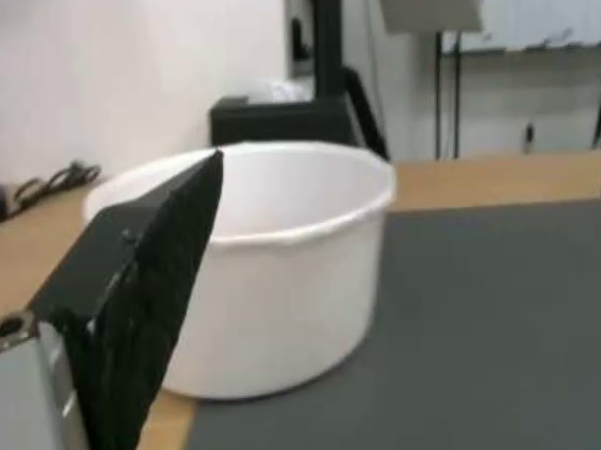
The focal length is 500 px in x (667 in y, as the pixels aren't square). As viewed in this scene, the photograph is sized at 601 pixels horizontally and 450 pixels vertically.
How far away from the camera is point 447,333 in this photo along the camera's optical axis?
0.38 m

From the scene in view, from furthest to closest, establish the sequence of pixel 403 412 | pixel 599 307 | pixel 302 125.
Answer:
pixel 302 125 > pixel 599 307 > pixel 403 412

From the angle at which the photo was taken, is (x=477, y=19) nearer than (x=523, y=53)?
Yes

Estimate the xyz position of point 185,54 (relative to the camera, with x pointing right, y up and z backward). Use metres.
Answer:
(-0.180, 0.207, -0.815)

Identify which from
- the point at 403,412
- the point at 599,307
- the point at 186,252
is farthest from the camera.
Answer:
the point at 599,307

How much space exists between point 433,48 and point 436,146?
47.2 centimetres

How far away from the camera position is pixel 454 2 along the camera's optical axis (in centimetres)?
175.2

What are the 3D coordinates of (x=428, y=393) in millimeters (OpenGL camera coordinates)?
(86, -84, -326)

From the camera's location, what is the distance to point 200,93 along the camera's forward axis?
829mm

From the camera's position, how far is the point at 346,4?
2.85 m

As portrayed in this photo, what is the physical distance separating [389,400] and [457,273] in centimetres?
17.8

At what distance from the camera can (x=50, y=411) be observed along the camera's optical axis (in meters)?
0.07

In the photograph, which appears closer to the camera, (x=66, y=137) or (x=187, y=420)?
(x=187, y=420)

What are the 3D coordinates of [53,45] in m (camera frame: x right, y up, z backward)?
(-0.378, 0.211, -0.812)

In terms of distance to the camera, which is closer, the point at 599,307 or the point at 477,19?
the point at 599,307

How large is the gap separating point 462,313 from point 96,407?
365mm

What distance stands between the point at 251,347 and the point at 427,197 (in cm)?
41.7

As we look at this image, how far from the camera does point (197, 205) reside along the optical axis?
0.12 metres

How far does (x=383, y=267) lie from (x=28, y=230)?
17.56 inches

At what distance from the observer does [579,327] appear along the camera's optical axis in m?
0.37

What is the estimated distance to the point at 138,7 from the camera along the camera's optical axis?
79.9 cm

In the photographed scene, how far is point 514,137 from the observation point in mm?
3062

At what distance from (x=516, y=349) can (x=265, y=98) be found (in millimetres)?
504
